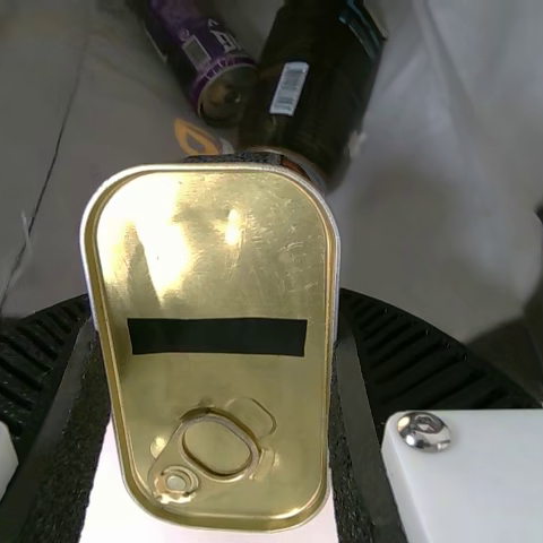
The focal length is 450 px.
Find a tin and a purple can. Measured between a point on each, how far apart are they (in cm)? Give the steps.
Tin: pixel (218, 273), depth: about 9.6 cm
Purple can: pixel (201, 57), depth: about 29.9 cm
Gap in the image plane: about 14.8 cm
Depth gap = 29.9 - 9.6 = 20.3 cm
Straight-line distance = sqrt(gap in the image plane^2 + depth gap^2) = sqrt(14.8^2 + 20.3^2) = 25.1 cm
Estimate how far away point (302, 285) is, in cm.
9.6
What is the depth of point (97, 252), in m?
0.096
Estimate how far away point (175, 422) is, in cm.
10.6
